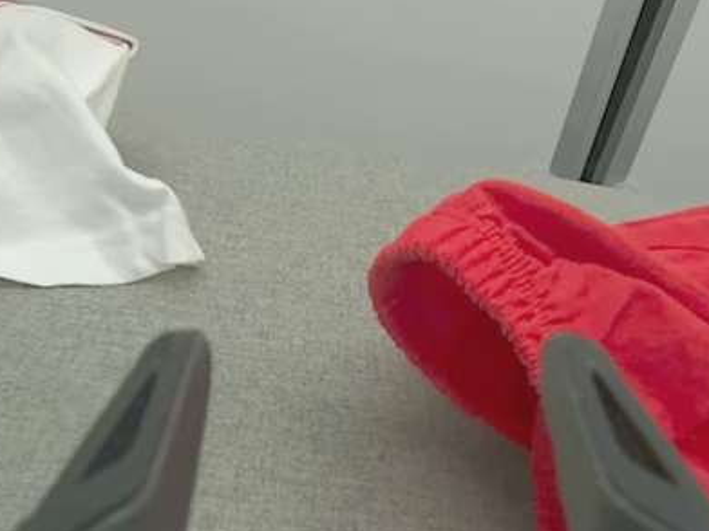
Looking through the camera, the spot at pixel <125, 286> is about 11.0in away.
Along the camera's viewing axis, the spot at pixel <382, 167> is 15.4in out.
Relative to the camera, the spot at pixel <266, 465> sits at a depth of 8.9in.
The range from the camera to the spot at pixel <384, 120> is 28.6in.
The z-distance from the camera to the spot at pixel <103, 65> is 12.2in.
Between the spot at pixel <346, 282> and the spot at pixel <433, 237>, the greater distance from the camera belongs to the spot at pixel <346, 282>.
